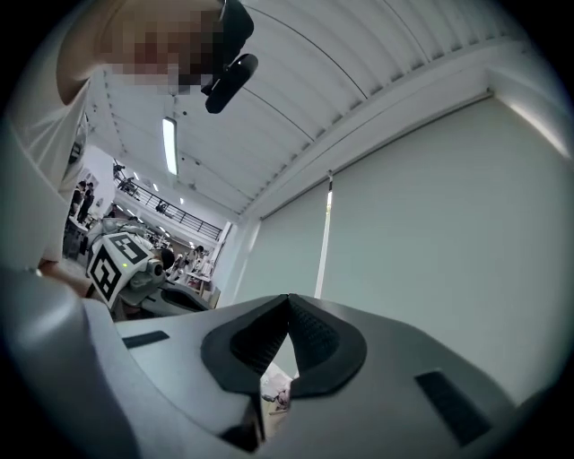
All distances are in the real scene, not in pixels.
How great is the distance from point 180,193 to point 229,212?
1.408 m

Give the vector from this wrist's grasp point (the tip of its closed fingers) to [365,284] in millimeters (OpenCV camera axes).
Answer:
(438, 259, 563)

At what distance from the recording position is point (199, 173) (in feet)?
8.052

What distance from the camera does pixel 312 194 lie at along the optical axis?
159.3 cm

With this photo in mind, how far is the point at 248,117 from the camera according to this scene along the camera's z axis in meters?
1.339

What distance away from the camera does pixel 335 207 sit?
114.8 centimetres

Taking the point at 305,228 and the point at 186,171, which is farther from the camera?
the point at 186,171

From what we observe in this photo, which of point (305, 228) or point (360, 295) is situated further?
point (305, 228)

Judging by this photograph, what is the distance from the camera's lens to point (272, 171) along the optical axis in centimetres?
208.6

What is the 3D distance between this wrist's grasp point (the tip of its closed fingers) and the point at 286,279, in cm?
124.0

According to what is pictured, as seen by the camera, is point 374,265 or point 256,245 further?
point 256,245

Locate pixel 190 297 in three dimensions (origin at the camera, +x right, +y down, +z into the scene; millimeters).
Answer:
(-163, 113, 183)

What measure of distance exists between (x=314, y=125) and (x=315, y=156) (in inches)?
14.29

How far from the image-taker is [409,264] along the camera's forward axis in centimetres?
52.7

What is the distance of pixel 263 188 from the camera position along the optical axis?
99.15 inches

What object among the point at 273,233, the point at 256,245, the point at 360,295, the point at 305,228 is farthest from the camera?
the point at 256,245

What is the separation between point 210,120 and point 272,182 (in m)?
1.326

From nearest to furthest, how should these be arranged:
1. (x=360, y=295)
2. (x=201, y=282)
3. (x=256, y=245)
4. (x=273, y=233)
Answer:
(x=360, y=295) → (x=273, y=233) → (x=256, y=245) → (x=201, y=282)

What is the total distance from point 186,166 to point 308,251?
2995 millimetres

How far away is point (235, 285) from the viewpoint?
2.283 m

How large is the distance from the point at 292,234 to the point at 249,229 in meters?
1.441

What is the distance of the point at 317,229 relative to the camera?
1.224 metres

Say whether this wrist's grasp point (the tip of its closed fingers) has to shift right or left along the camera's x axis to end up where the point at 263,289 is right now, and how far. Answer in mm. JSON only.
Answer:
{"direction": "left", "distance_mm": 295}

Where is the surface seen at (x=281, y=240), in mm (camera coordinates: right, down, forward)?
(-92, 148, 1713)

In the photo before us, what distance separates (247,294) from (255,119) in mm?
2341

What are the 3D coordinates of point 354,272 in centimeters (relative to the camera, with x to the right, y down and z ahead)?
(40.4, 26.3, 75.9)

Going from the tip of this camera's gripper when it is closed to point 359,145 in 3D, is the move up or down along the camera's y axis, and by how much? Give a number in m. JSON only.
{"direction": "up", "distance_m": 0.838}
